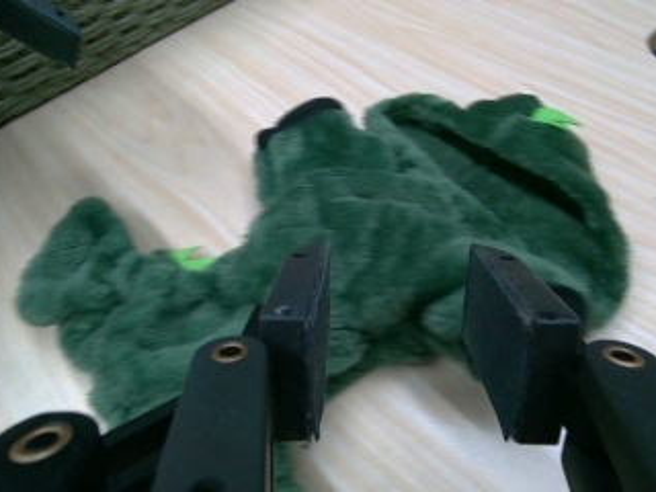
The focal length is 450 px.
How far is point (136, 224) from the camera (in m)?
0.242
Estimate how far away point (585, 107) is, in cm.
26.0
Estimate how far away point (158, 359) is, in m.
0.169
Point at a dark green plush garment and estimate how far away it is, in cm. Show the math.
Position in the image: (411, 206)
Edges: (34, 323), (595, 176)
Span in the image = √((595 - 34)² + (323 - 176)²) = 580 px
Physical span ≈ 25.1 cm
Depth = focal length · physical span / span in the image = 450 · 25.1 / 580 = 19.5 cm
